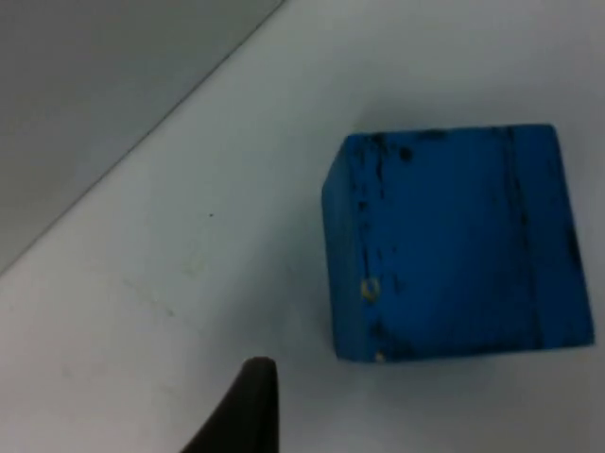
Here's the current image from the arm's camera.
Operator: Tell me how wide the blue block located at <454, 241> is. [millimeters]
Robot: 61 mm
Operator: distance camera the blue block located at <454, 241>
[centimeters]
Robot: 11.5 cm
